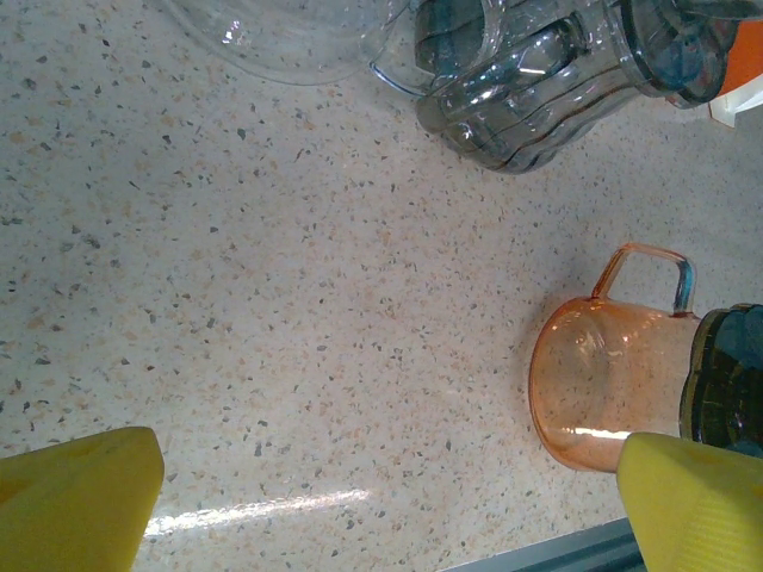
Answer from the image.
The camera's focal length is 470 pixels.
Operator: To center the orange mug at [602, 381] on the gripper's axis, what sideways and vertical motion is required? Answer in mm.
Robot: Right 115 millimeters, down 86 millimeters
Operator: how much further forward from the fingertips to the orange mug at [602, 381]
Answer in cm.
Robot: 13.3 centimeters
